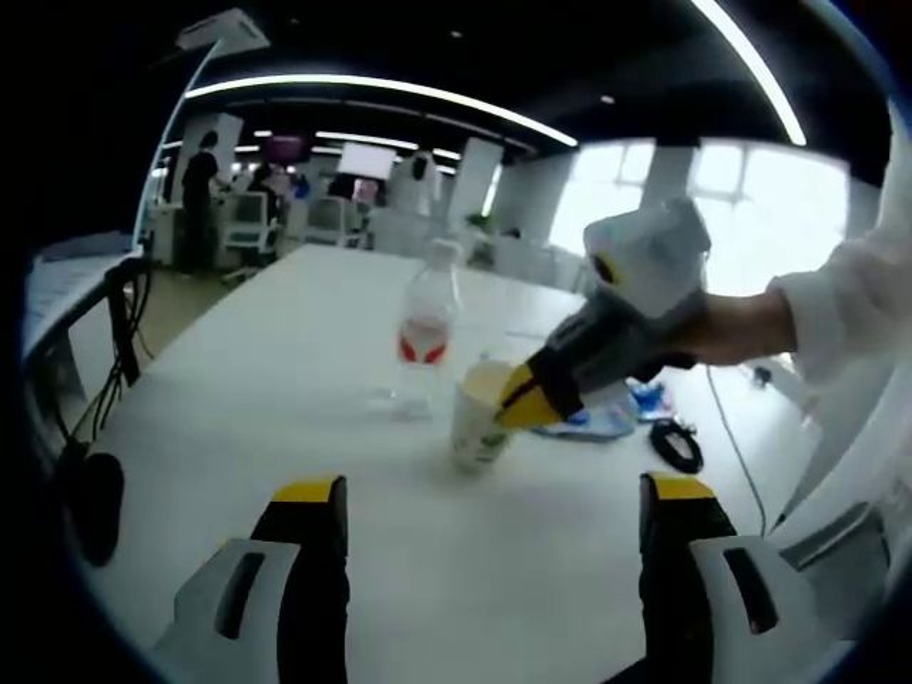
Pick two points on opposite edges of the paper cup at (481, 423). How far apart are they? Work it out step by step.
Physical size ≈ 9.5 cm
Edge pixels: (481, 362), (481, 469)
Size in the image = 469 - 362 = 107 px
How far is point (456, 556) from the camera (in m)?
0.178
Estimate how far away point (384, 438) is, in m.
0.265
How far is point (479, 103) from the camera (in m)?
3.210
